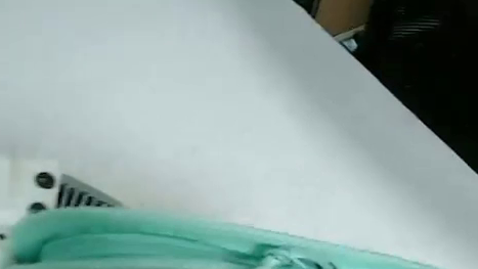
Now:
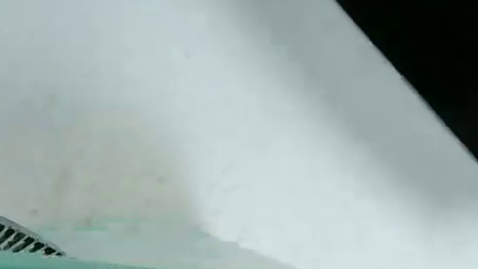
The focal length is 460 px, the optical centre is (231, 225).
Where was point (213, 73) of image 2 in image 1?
[270, 145]
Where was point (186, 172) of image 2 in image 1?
hidden
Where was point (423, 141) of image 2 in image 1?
[472, 208]
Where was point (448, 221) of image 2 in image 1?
out of view
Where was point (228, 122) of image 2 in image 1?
[286, 186]
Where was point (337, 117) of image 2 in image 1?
[387, 184]
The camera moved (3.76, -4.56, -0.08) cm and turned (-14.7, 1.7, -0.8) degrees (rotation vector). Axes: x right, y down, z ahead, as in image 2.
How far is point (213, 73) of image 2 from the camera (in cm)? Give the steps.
In image 1: (270, 145)
Lens distortion: small
Corrected for the turn = (270, 145) rotated by (14.7, -1.7, 0.8) degrees = (261, 16)
Shift in y = 16 − 73 = -57 px
Pixels from centre = 16 − 225 = -209 px
Depth = (focal length × move down − pixels from centre × move ahead) / shift = (460 × (-4.56) − (-209) × (-0.08)) / (-57) = (-2097.6 − 16.72) / (-57) = -2114.32 / (-57) = 37.1 cm
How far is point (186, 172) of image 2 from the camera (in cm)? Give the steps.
In image 1: hidden, so can't triangulate
Depth by eye ≈ 34.2 cm
